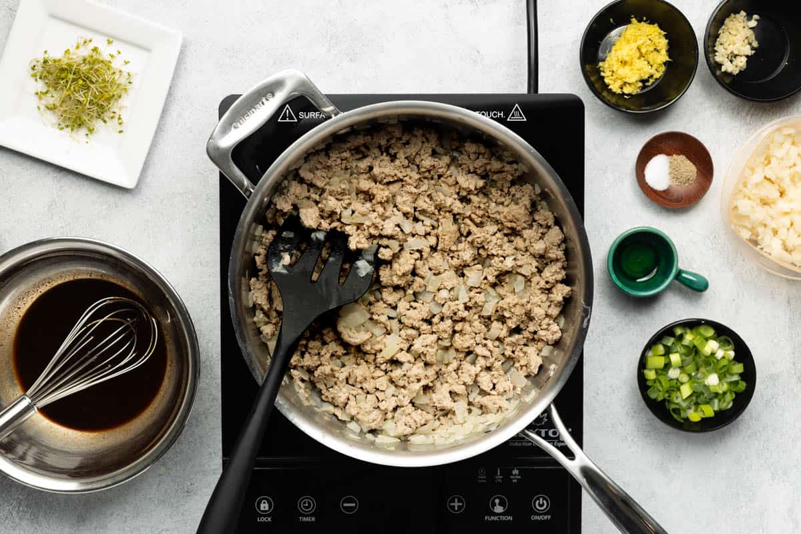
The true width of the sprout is 8 cm.
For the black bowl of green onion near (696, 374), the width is 10 cm.
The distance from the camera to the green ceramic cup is 82 cm.
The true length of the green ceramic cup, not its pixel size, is 9 cm.
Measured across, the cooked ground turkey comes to 24 cm.
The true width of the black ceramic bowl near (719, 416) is 10 cm.
